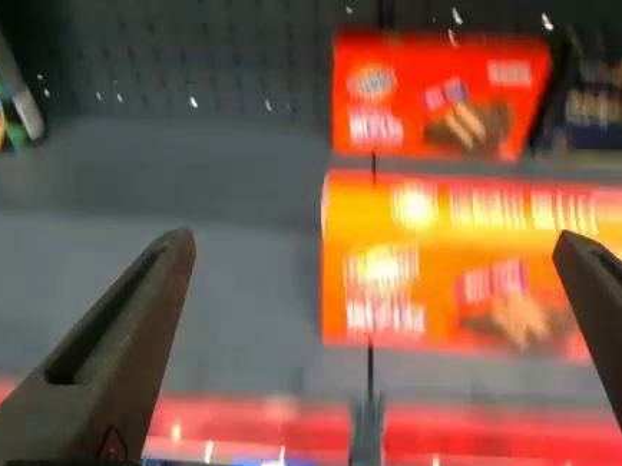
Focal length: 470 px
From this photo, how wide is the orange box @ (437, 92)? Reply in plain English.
Something like 106 mm.
